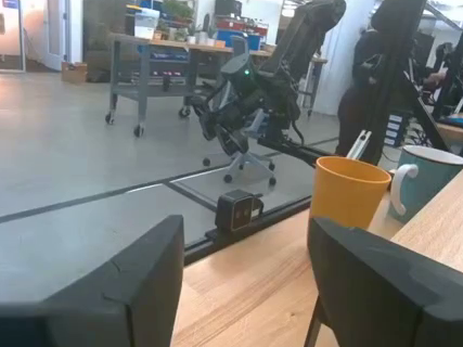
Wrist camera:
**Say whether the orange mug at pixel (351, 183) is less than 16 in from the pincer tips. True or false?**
True

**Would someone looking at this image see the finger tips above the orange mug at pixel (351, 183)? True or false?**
False

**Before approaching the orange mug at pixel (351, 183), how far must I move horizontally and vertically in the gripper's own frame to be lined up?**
5.6 in to the right; 3.3 in down

